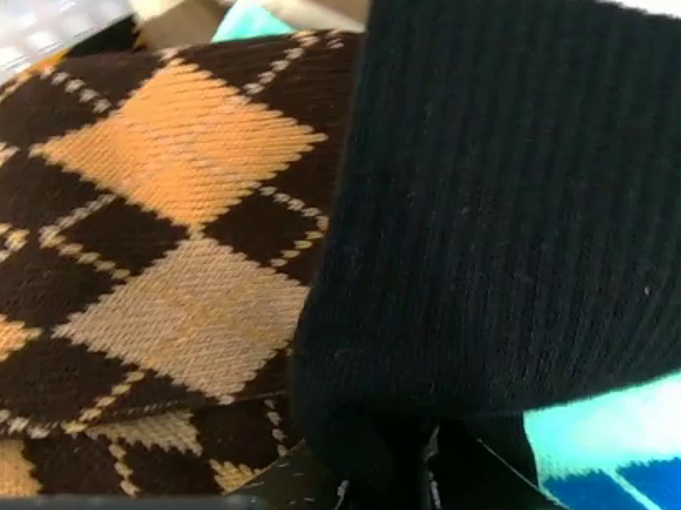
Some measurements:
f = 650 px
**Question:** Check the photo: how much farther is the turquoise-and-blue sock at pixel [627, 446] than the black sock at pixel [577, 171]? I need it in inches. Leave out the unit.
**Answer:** 0.9

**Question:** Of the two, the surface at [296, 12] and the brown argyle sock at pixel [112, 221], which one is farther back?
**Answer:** surface at [296, 12]

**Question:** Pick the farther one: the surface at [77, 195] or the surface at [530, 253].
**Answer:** surface at [77, 195]

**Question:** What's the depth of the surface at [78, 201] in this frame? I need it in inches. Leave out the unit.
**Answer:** 5.3

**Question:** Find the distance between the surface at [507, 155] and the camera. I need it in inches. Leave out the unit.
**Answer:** 3.2

